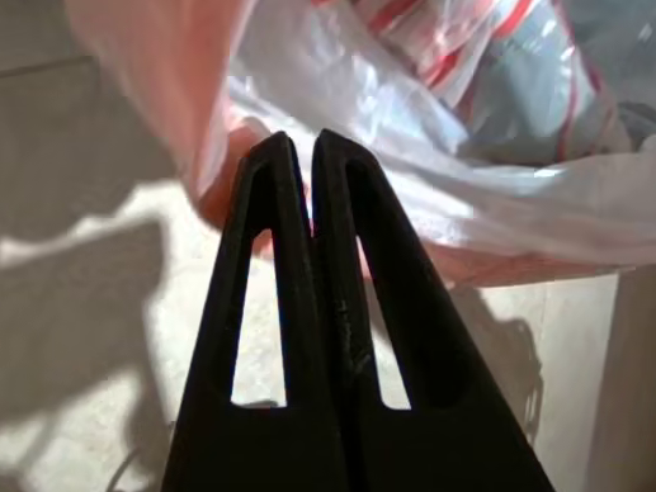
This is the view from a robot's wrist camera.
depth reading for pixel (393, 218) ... 115 millimeters
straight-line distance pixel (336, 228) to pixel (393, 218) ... 10 millimeters
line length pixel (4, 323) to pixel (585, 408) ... 774 millimeters
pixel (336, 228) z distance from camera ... 108 millimeters
